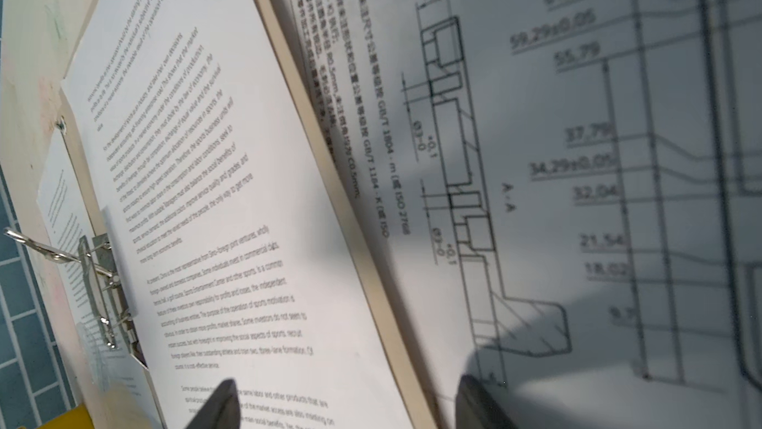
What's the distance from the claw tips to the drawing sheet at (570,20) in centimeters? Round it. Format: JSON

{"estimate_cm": 9}

